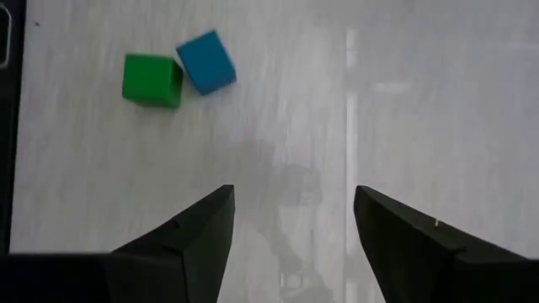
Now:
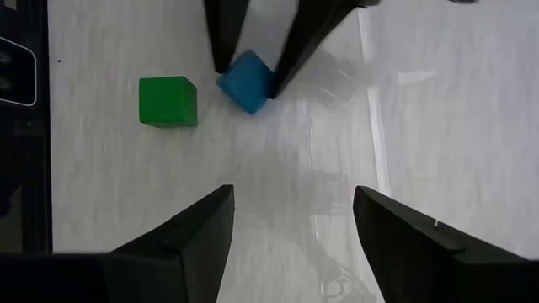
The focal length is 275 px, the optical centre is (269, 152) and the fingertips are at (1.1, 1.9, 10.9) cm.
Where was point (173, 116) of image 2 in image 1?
[158, 95]
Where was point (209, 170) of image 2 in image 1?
[186, 154]
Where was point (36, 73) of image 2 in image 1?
[10, 32]
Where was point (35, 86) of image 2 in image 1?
[8, 45]
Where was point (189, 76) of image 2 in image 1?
[175, 57]
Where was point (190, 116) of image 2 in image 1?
[174, 98]
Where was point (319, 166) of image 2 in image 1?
[293, 159]
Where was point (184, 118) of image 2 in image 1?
[168, 99]
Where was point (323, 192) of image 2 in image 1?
[294, 184]
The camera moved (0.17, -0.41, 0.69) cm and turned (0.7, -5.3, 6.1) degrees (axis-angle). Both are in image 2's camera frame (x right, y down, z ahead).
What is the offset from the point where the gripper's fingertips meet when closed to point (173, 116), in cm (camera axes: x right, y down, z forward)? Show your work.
Same point in image 1: (158, 95)
Lens distortion: small
Corrected for the turn = (158, 95) rotated by (-0.7, 5.3, -6.1) degrees = (182, 111)
Disparity in x = 182 - 173 = 9 px, too small to triangulate
Depth by eye ≈ 17.7 cm
Right of the camera = (x - centre x) * depth / focal length = (173 - 269) * 17.7 / 275 = -6.2 cm
Down from the camera = (y - centre y) * depth / focal length = (116 - 152) * 17.7 / 275 = -2.3 cm
Offset = (right, down, depth) - fingertips = (-6.2, -2.3, 17.7) - (1.1, 1.9, 10.9) = (-7.3, -4.2, 6.8) cm
Between the fingers? no
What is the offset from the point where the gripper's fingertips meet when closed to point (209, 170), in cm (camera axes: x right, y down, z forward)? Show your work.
Same point in image 1: (186, 154)
Lens distortion: small
Corrected for the turn = (186, 154) rotated by (-0.7, 5.3, -6.1) degrees = (214, 165)
Disparity in x = 214 - 209 = 5 px, too small to triangulate
Depth by eye ≈ 20.5 cm
Right of the camera = (x - centre x) * depth / focal length = (209 - 269) * 20.5 / 275 = -4.5 cm
Down from the camera = (y - centre y) * depth / focal length = (170 - 152) * 20.5 / 275 = 1.3 cm
Offset = (right, down, depth) - fingertips = (-4.5, 1.3, 20.5) - (1.1, 1.9, 10.9) = (-5.6, -0.6, 9.6) cm
Between the fingers? no
